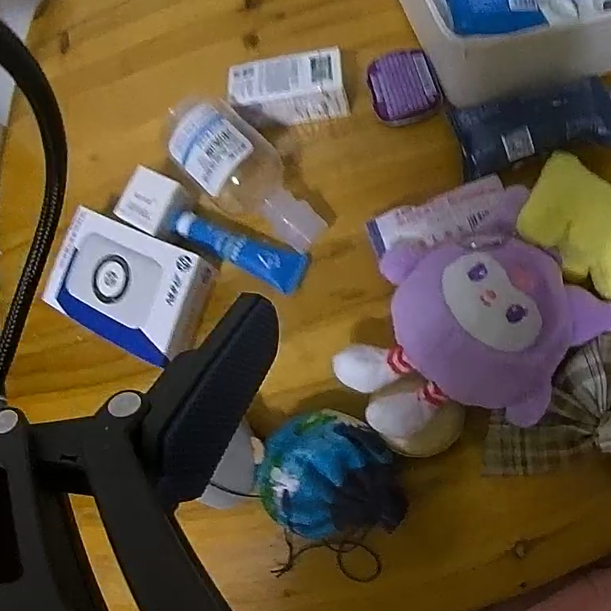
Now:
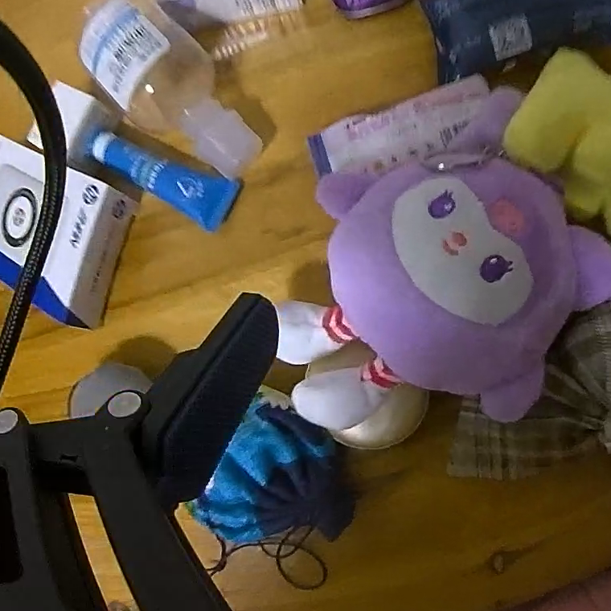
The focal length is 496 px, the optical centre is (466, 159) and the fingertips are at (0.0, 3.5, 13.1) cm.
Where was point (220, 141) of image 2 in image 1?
[295, 225]
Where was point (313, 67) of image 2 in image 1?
[363, 166]
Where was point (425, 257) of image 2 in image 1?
[468, 308]
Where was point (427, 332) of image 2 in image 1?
[468, 361]
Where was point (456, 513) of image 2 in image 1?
[486, 507]
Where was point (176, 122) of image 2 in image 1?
[255, 208]
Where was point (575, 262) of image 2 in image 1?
[571, 311]
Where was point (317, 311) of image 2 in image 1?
[380, 351]
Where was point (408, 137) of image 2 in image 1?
[444, 223]
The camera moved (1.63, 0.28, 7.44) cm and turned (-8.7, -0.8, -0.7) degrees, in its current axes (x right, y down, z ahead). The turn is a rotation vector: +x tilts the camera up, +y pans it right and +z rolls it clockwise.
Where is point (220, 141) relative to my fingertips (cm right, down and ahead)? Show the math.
Match in image 1: (295, 225)
Lens distortion: too large to triangulate
Depth by eye ≈ 20.6 cm
Right of the camera ≈ -11.2 cm
Down from the camera ≈ -0.8 cm
From the fingertips = (right, down, depth) - fingertips = (-11.2, -0.8, 20.6) - (0.0, 3.5, 13.1) = (-11.2, -4.3, 7.5) cm
Between the fingers? no
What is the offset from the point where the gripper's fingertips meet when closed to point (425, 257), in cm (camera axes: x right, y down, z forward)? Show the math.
Match in image 1: (468, 308)
Lens distortion: small
With the camera's turn undone = (468, 308) rotated by (8.7, 0.8, 0.7) degrees = (473, 229)
Parallax in x = 473 - 425 = 48 px
Pixels from centre = 473 - 466 = 7 px
Depth = (focal length · move right - pixels from centre · move ahead) / parallax = (496 · 1.63 - 7 · 7.44) / 48 = (808.48 - 52.08) / 48 = 756.4 / 48 = 15.8 cm
Right of the camera = (x - centre x) · depth / focal length = (425 - 466) · 15.8 / 496 = -1.3 cm
Down from the camera = (y - centre y) · depth / focal length = (257 - 159) · 15.8 / 496 = 3.1 cm
From the fingertips = (right, down, depth) - fingertips = (-1.3, 3.1, 15.8) - (0.0, 3.5, 13.1) = (-1.3, -0.4, 2.7) cm
Between the fingers? no
